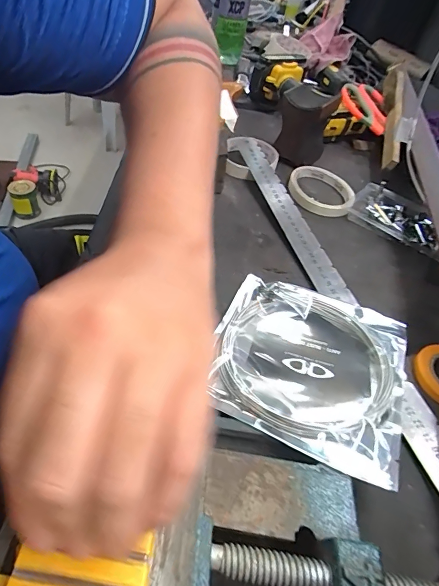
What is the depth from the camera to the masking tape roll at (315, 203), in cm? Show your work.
Opposite edges: (289, 176), (351, 207)
Real size parallel to the image plane ≈ 9.2 cm
Size in pixels = √((351 − 289)² + (207 − 176)²) = 69 px
Focal length ≈ 370 px
Distance = focal length × real size ÷ size in pixels = 370 × 9.2 ÷ 69 = 49.3 cm
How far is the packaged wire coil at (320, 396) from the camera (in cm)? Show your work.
Opposite edges: (215, 345), (401, 407)
Real size parallel to the image plane ≈ 15.9 cm
Size in pixels = √((401 − 215)² + (407 − 345)²) = 196 px
Distance = focal length × real size ÷ size in pixels = 370 × 15.9 ÷ 196 = 30.0 cm
